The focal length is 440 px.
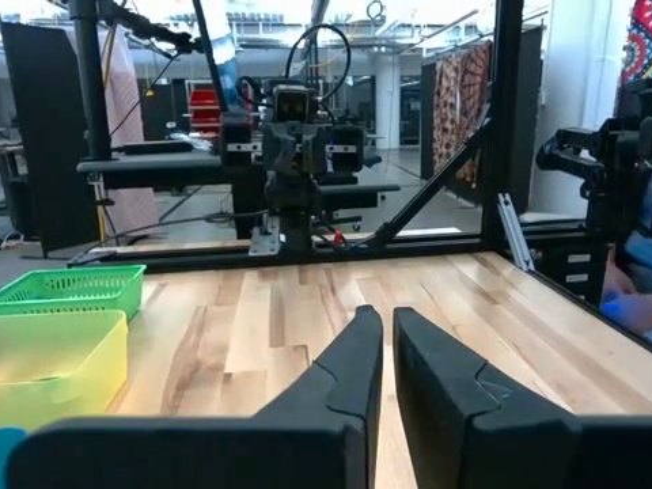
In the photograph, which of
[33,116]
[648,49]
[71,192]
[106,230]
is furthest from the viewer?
[71,192]

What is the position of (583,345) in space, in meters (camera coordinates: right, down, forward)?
(0.285, 0.112, 0.470)

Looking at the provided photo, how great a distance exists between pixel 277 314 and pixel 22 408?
29.5cm

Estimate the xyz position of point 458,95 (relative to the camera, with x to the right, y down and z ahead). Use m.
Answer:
(1.350, -1.510, 4.414)

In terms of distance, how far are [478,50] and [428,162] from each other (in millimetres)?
1194

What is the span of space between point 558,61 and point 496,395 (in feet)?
14.052

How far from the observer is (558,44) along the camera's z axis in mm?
3547

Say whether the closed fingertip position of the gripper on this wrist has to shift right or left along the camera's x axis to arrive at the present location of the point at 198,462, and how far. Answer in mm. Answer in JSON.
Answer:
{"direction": "left", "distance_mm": 26}

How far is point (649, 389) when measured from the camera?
39.0 cm

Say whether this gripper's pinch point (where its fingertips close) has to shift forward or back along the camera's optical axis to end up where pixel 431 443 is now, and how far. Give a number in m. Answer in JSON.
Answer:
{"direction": "back", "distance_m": 0.037}

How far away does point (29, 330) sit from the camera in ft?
1.461

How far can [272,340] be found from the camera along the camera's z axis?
51.0 centimetres

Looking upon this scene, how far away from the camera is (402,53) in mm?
4450

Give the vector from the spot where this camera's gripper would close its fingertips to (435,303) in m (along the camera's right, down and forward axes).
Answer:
(0.134, 0.061, 0.484)

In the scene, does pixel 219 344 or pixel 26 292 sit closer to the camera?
pixel 219 344

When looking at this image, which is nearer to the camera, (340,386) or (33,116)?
(340,386)

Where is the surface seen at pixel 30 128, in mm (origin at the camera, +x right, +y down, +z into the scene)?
(-2072, -815, 3179)

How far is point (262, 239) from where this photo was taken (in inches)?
32.42

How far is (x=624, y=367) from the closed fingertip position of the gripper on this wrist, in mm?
440

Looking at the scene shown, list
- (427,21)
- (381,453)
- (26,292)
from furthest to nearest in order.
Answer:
(427,21) > (26,292) > (381,453)

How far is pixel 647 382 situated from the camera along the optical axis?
0.399 m

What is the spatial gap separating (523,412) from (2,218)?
5.656m

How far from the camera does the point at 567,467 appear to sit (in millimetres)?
35

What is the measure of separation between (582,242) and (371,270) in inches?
16.47

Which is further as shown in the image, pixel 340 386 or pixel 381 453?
pixel 381 453

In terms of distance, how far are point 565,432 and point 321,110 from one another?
66.7cm

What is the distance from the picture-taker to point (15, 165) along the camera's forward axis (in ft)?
13.436
